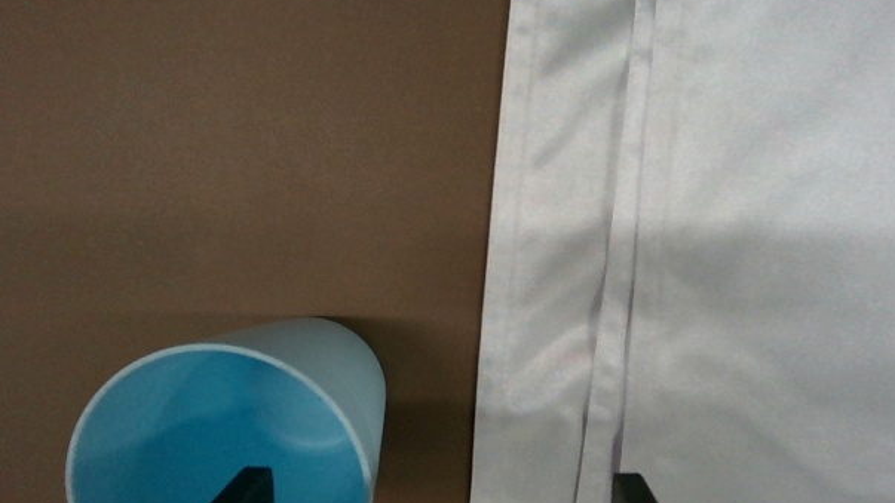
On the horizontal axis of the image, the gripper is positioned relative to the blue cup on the right.
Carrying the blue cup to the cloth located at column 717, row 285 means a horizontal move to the right in the frame.
